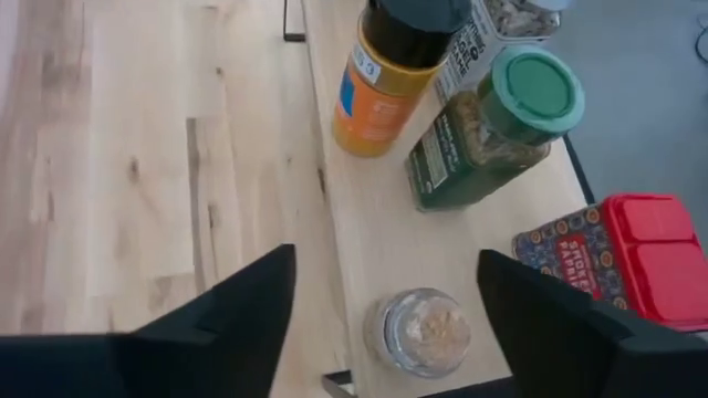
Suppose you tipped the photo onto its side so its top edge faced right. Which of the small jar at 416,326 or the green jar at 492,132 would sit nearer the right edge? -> The green jar
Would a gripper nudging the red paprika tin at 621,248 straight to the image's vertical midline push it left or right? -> Left
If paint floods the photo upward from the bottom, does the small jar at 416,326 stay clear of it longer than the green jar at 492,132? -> No
